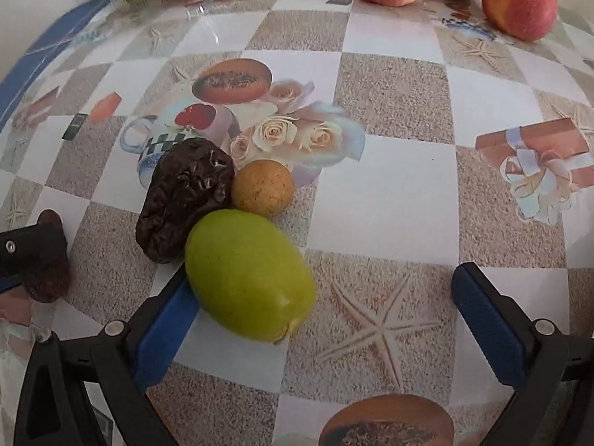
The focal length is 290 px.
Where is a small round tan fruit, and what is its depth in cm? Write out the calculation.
Position in the image: (263, 187)
Edge pixels: (234, 178), (293, 196)
Size in pixels = sqrt((293 - 234)^2 + (196 - 178)^2) = 62 px
Real size: about 2.5 cm
Distance from the camera = focal length * real size / size in pixels = 290 * 2.5 / 62 = 11.7 cm
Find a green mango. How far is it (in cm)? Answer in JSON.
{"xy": [247, 275], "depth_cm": 8.0}
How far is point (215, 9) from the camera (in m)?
0.224
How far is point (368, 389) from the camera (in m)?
0.089
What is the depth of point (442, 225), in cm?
12.1
